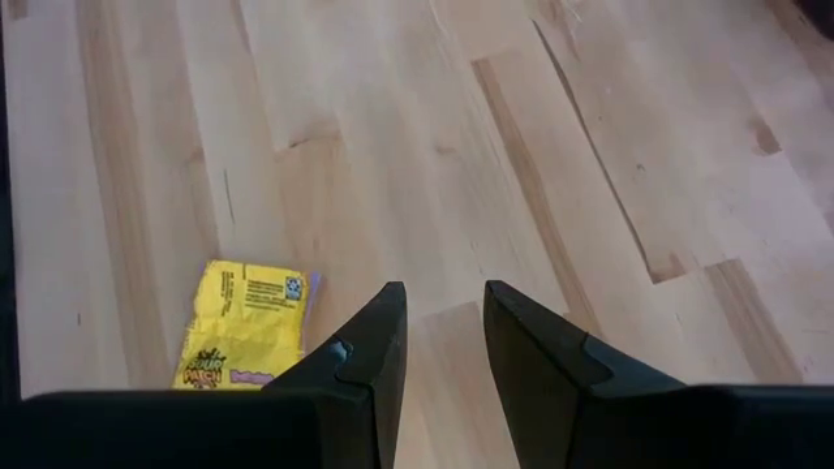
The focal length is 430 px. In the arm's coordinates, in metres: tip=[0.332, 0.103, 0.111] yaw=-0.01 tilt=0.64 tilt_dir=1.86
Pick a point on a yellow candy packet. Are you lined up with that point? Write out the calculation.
Yellow candy packet: pixel (243, 326)
Where the gripper would land if lowered straight down: (484, 321)
Gap right in the picture: about -0.131 m
Gap up in the picture: about -0.002 m
Picture right, in the arm's axes = (cos(yaw), sin(yaw)) = (cos(-0.01), sin(-0.01)) = (1.000, -0.010)
Picture up, in the arm's axes = (-sin(yaw), cos(yaw)) = (0.010, 1.000)
Move = gap right * picture right + gap up * picture up = -0.131 * (1.000, -0.010) + (-0.002) * (0.010, 1.000) = (-0.131, -0.001) m
Goal = tip + move = (0.332, 0.103) + (-0.131, -0.001) = (0.201, 0.102) m
Length of the move = sqrt((-0.131)^2 + (-0.001)^2) = 0.131 m
Lined up (within 0.02 m)? 0.131 >= 0.02, so no
